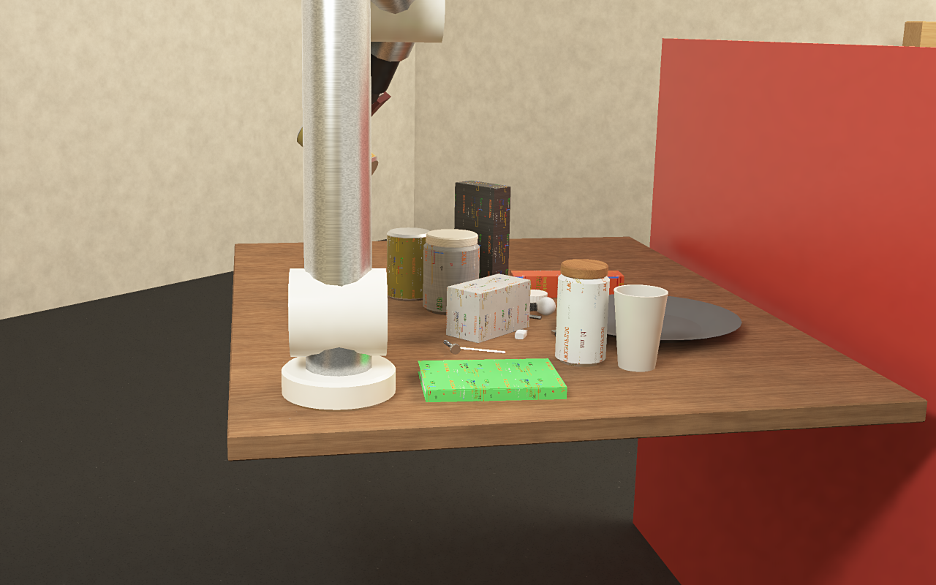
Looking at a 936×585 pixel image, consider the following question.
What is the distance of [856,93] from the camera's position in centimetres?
157.2

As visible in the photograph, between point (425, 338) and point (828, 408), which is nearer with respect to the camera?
point (828, 408)

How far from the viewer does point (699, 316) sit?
5.511ft

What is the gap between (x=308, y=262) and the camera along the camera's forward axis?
1.269 metres

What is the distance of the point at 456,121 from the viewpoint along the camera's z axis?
577.5 cm

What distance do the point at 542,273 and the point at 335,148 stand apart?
0.654 meters

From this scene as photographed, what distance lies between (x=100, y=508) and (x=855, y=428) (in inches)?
69.56

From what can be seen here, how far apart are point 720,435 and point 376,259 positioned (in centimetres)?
73.5

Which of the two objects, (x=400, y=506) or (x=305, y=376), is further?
(x=400, y=506)

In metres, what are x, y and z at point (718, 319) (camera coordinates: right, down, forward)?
(0.380, 0.041, 1.652)

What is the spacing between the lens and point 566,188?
5436 mm

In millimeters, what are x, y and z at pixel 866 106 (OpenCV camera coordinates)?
(567, -265, 1547)

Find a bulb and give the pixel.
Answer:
(543, 306)

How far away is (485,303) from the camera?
1.540 meters

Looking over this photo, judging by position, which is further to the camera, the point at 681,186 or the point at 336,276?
the point at 681,186

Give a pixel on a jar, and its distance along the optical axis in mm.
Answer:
(582, 312), 1423 mm

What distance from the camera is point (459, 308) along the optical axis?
1555 millimetres

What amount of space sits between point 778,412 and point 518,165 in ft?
14.294

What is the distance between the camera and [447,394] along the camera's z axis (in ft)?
4.258
